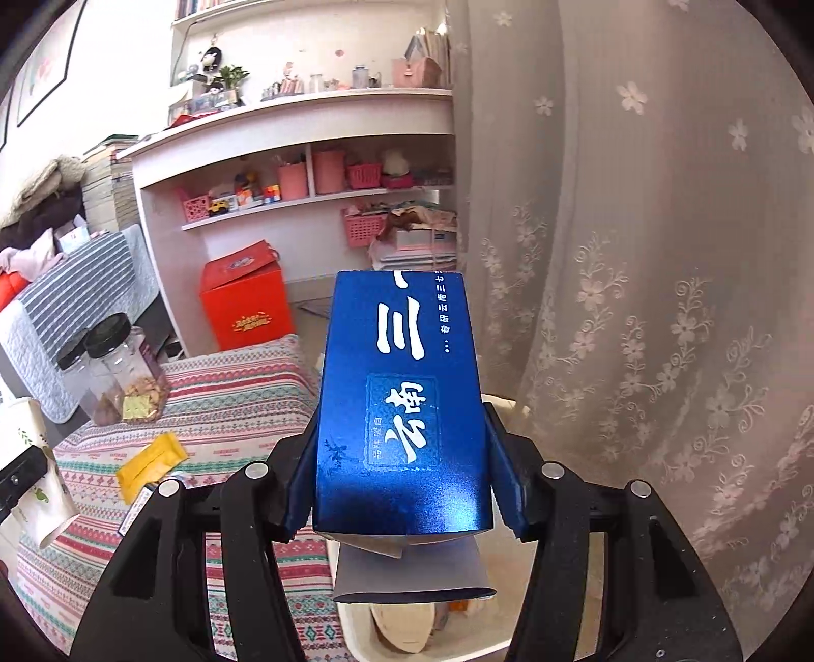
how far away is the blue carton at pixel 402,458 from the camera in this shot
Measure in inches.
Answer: 3.7 in.
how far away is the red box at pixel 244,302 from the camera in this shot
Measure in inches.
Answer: 32.3 in.
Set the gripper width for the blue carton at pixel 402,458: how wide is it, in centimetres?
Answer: 5.5 cm.
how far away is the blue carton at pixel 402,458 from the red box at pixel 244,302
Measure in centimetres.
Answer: 87.5 cm.
